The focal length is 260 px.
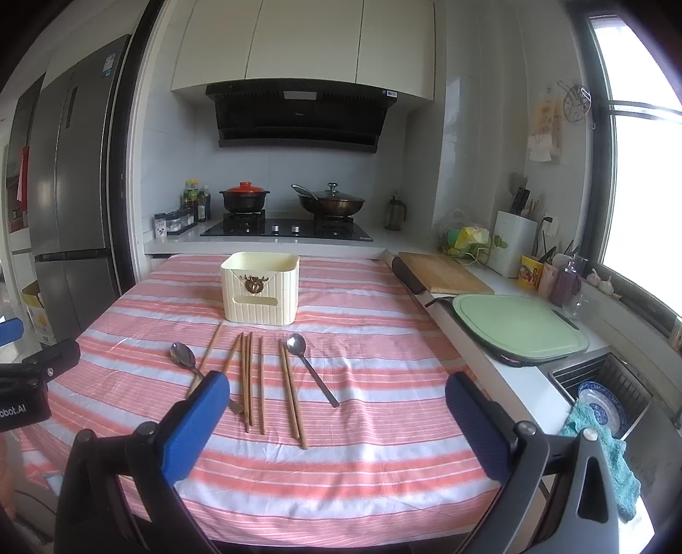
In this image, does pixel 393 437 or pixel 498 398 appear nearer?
pixel 393 437

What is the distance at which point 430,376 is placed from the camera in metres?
0.430

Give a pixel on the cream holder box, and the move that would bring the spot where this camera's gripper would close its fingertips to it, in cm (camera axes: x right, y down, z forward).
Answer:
[260, 294], offset (-15.4, -3.6, 38.3)

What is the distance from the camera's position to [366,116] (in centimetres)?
109.4

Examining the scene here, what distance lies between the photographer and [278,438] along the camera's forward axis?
29.6 cm

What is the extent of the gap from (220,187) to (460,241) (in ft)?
4.232

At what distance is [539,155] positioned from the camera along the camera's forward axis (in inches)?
26.10

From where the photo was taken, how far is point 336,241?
1.016 metres

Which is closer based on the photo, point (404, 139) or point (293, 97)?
point (293, 97)

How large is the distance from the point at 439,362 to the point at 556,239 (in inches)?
28.19

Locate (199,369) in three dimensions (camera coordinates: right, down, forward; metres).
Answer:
(-0.232, 0.128, 0.389)

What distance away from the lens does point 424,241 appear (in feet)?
3.721

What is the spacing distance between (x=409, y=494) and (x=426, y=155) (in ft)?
4.152

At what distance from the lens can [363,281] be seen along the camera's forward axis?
0.806 m

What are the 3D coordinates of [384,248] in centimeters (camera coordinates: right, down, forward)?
(18.6, -18.1, 100.2)

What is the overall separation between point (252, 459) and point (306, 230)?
3.326 feet

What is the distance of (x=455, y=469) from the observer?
25.7 cm

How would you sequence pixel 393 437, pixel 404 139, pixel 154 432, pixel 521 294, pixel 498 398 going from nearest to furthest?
pixel 154 432 → pixel 393 437 → pixel 498 398 → pixel 521 294 → pixel 404 139
